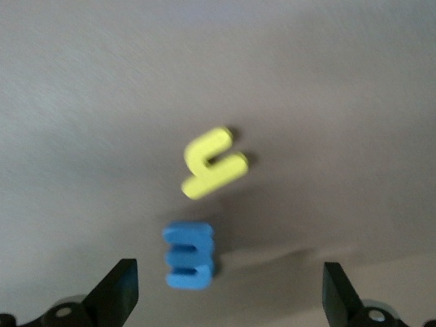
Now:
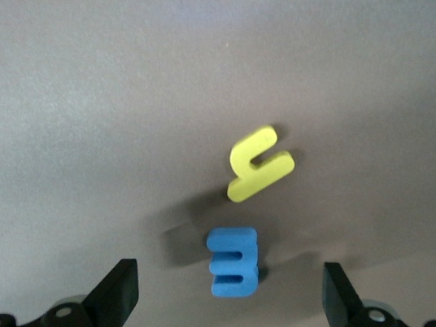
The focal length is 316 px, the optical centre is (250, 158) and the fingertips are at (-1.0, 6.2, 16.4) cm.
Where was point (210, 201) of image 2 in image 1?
[171, 197]
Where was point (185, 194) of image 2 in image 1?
[147, 189]
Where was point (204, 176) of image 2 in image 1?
[166, 172]
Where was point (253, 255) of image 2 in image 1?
[207, 250]
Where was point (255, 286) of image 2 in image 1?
[208, 279]
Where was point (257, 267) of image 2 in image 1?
[211, 261]
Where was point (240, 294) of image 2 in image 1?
[194, 287]
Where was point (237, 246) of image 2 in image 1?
[191, 240]
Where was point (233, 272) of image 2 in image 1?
[187, 264]
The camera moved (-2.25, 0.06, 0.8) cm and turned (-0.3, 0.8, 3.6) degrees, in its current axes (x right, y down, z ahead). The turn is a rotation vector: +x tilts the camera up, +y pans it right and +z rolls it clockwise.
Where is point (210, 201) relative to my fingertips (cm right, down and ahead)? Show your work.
In image 1: (171, 197)
Lens distortion: small
With the camera's turn undone = (171, 197) rotated by (0.3, -0.8, -3.6) degrees = (169, 200)
Parallax in x = 169 - 210 = -41 px
Pixels from centre = 169 - 250 = -81 px
Depth = (focal length · move right - pixels from centre · move ahead) / parallax = (316 · (-2.25) - (-81) · 0.8) / (-41) = (-711 - (-64.8)) / (-41) = -646.2 / (-41) = 15.8 cm
Right of the camera = (x - centre x) · depth / focal length = (210 - 250) · 15.8 / 316 = -2.0 cm
Down from the camera = (y - centre y) · depth / focal length = (201 - 158) · 15.8 / 316 = 2.1 cm
Offset = (right, down, depth) - fingertips = (-2.0, 2.1, 15.8) - (-1.0, 6.2, 16.4) = (-1.0, -4.1, -0.6) cm
Would closing now pinch that exact spot? no
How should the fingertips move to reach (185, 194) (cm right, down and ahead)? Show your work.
In image 1: (147, 189)
Lens distortion: small
With the camera's turn undone = (147, 189) rotated by (0.3, -0.8, -3.6) degrees = (144, 194)
Parallax in x = 144 - 185 = -41 px
Pixels from centre = 144 - 250 = -106 px
Depth = (focal length · move right - pixels from centre · move ahead) / parallax = (316 · (-2.25) - (-106) · 0.8) / (-41) = (-711 - (-84.8)) / (-41) = -626.2 / (-41) = 15.3 cm
Right of the camera = (x - centre x) · depth / focal length = (185 - 250) · 15.3 / 316 = -3.1 cm
Down from the camera = (y - centre y) · depth / focal length = (194 - 158) · 15.3 / 316 = 1.7 cm
Offset = (right, down, depth) - fingertips = (-3.1, 1.7, 15.3) - (-1.0, 6.2, 16.4) = (-2.1, -4.5, -1.1) cm
Would closing now pinch that exact spot? no
